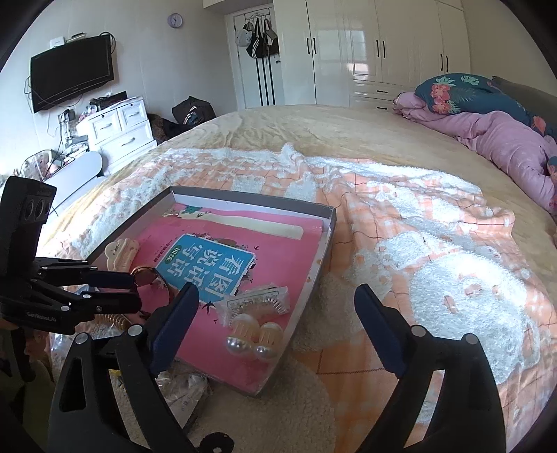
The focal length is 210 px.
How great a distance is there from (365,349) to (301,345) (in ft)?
0.187

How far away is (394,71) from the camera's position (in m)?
1.627

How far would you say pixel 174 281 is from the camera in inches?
9.09

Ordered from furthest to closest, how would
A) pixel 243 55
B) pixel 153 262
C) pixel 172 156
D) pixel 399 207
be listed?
pixel 243 55
pixel 172 156
pixel 399 207
pixel 153 262

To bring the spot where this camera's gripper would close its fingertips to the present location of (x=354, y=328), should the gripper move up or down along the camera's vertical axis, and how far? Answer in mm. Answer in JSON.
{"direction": "down", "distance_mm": 53}

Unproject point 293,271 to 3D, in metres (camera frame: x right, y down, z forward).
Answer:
(0.019, 0.047, 0.237)

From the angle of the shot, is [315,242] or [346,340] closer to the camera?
[346,340]

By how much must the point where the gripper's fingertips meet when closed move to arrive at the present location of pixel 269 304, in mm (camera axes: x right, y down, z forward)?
(-7, 30, 54)

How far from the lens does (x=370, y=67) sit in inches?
67.35

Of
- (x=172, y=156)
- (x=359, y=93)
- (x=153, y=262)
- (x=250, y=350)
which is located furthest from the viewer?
(x=359, y=93)

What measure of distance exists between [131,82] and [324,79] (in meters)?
2.060

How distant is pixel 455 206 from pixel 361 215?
194mm

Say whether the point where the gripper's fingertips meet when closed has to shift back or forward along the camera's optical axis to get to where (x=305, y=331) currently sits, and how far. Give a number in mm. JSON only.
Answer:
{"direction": "forward", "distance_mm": 51}

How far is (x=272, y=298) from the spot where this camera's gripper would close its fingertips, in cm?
6.2

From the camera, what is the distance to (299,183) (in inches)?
15.42

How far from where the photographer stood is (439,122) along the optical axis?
82.6cm

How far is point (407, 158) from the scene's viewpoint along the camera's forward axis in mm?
494

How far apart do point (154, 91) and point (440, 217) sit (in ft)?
7.882

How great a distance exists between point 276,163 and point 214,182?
0.481ft

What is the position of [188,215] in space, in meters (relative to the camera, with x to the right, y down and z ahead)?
(-0.150, -0.024, 0.343)

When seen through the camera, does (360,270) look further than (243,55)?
No

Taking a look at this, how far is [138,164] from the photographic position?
644 millimetres

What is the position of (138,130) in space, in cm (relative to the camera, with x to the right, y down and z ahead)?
(-108.6, -77.9, 129.0)

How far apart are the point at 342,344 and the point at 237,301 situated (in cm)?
10.2

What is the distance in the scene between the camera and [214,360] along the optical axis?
0.522 feet

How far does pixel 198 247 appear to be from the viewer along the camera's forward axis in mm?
273

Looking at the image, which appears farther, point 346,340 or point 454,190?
point 454,190
